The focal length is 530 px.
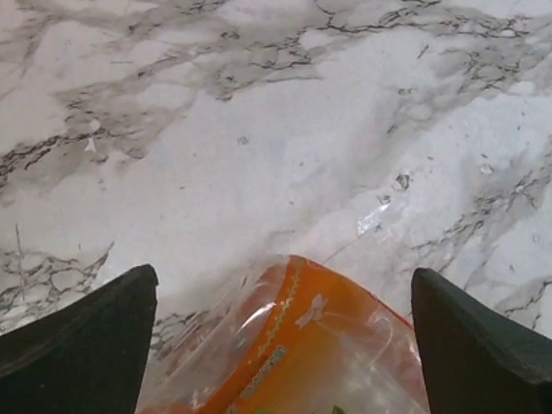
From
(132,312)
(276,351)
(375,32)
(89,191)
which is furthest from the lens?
(375,32)

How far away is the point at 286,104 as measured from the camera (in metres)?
0.241

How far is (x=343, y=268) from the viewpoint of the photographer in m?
0.230

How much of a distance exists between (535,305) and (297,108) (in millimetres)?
141

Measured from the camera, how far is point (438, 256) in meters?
0.234

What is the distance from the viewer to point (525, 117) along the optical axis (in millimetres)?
248

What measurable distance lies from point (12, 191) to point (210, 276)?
0.090 meters

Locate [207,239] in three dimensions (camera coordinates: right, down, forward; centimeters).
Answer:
(-2.9, 1.4, 22.9)

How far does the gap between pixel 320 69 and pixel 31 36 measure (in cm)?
12.9

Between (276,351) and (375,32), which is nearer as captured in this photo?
(276,351)

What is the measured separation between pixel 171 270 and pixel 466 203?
0.136 metres

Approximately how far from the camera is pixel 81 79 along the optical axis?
23.7cm

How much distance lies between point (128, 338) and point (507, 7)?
0.238 metres

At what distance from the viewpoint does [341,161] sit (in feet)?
0.782

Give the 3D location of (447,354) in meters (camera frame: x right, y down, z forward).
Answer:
(0.036, 0.031, 0.109)

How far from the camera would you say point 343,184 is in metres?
0.237

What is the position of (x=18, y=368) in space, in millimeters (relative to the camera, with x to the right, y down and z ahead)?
(-39, 25, 82)

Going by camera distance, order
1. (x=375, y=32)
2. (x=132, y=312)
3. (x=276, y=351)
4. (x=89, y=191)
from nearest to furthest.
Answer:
(x=132, y=312) < (x=276, y=351) < (x=89, y=191) < (x=375, y=32)

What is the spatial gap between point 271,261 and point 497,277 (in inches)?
4.07

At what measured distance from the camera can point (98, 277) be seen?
0.732 feet

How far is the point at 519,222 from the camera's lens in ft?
0.784

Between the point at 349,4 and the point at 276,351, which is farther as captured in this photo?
the point at 349,4
